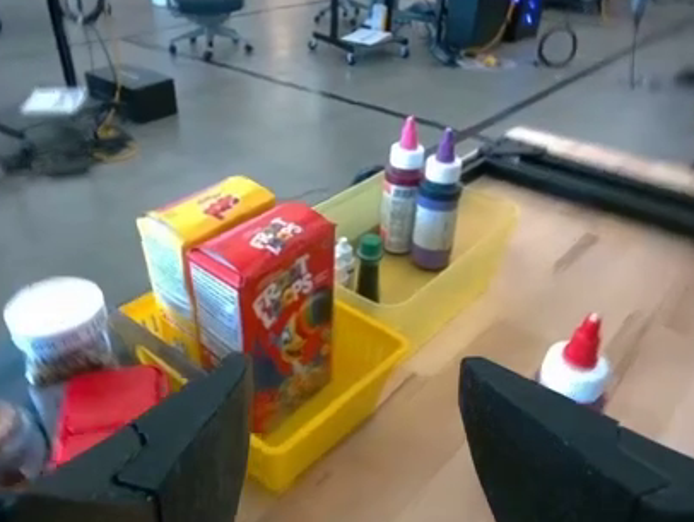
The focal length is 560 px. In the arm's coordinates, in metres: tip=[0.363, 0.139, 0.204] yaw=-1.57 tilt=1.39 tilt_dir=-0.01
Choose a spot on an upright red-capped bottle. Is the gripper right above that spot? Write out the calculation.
Upright red-capped bottle: at (575, 361)
Going straight down, the gripper lands: below the picture
Gap right in the picture: about 0.113 m
Gap up in the picture: about 0.111 m
Picture right, in the arm's axes = (cos(yaw), sin(yaw)) = (cos(-1.57), sin(-1.57)) = (0.001, -1.000)
Picture up, in the arm's axes = (-sin(yaw), cos(yaw)) = (1.000, 0.001)
Move = gap right * picture right + gap up * picture up = 0.113 * (0.001, -1.000) + 0.111 * (1.000, 0.001) = (0.111, -0.113) m
New position = tip + move = (0.363, 0.139) + (0.111, -0.113) = (0.474, 0.026) m
Distance to move = sqrt(0.111^2 + (-0.113)^2) = 0.158 m
Lined up (within 0.02 m)? 0.158 >= 0.02, so no
